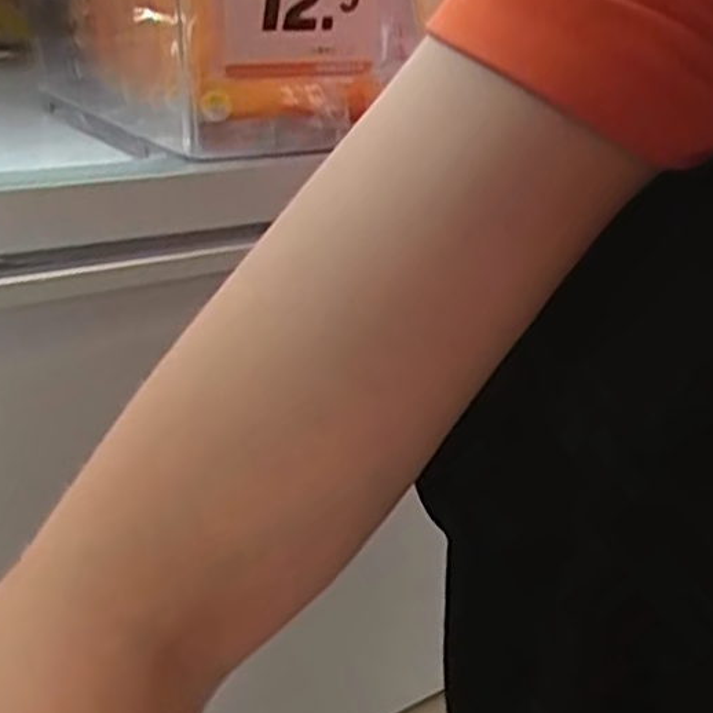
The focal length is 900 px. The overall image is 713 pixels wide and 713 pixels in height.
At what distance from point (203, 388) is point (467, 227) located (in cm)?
6.9

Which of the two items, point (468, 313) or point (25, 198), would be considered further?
point (25, 198)

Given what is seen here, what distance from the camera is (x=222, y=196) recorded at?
0.428 meters

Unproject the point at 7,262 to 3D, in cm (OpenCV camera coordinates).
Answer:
(-14.9, -4.0, 38.5)

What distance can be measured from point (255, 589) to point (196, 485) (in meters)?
0.029

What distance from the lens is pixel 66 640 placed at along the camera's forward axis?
198mm

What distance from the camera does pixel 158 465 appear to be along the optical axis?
0.206 meters

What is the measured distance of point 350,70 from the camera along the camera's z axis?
0.446 metres

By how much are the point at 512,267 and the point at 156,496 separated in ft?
0.310

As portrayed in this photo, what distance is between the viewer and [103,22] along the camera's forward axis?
50.5 centimetres

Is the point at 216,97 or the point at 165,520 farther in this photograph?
the point at 216,97

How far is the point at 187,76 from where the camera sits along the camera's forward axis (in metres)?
0.421

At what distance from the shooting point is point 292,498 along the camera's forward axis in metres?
0.198

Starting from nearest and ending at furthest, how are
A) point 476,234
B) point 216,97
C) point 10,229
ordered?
point 476,234 < point 10,229 < point 216,97

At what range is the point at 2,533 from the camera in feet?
1.456

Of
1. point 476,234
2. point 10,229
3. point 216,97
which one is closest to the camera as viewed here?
point 476,234

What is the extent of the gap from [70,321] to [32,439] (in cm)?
6.5

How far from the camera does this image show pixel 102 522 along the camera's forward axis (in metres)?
0.206

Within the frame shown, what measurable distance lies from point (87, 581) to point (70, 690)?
0.90 inches

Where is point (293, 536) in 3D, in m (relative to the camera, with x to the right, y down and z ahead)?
(-0.014, 0.041, 0.204)

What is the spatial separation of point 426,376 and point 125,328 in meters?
0.252

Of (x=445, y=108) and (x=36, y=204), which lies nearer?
(x=445, y=108)

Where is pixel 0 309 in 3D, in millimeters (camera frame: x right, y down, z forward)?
(-151, -20, 382)
